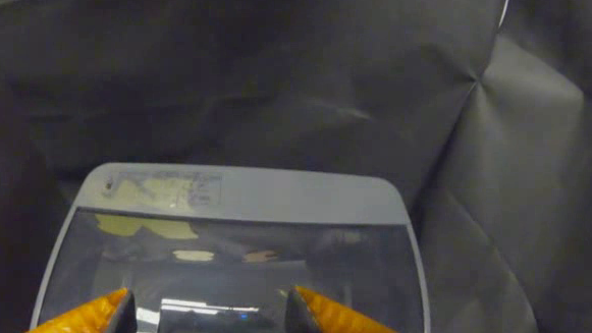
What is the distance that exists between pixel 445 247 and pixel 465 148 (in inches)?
9.20

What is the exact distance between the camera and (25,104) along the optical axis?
1.506 feet

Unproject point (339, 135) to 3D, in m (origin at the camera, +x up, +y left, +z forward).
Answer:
(0.067, -0.087, 0.636)

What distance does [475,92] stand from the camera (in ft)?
1.730

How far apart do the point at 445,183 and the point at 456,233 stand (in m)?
0.117

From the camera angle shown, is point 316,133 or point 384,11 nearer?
point 384,11

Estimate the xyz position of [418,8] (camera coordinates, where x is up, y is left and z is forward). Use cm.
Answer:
(29.1, -22.0, 45.5)

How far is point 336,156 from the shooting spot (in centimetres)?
66.3

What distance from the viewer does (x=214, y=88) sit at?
53.8 centimetres

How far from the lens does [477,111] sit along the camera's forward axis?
530mm

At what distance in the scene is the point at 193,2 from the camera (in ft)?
1.344

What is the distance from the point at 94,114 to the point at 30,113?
147 mm

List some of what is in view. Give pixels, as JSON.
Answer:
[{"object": "grey top-loading washing machine", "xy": [229, 195]}]

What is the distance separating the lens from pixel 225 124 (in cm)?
60.2

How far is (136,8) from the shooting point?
0.391 metres

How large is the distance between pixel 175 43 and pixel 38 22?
24.1 cm

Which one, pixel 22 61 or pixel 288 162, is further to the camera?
pixel 288 162
